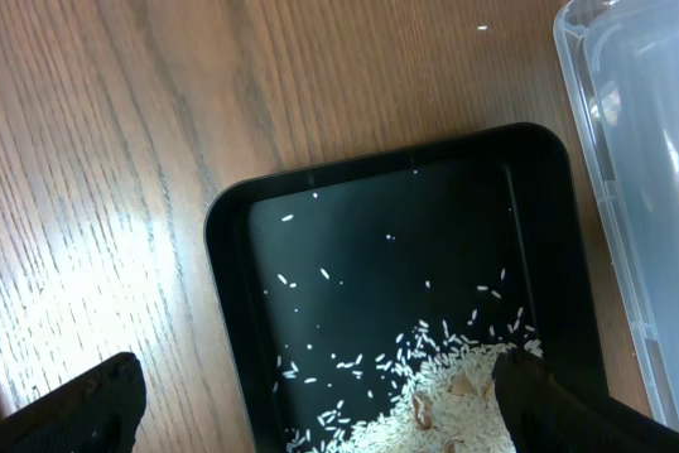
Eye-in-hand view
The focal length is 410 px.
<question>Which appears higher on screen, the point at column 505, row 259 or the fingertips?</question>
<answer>The point at column 505, row 259.</answer>
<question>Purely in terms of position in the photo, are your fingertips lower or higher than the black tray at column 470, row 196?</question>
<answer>Lower.</answer>
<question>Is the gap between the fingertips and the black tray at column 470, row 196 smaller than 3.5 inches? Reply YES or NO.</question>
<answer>NO.</answer>
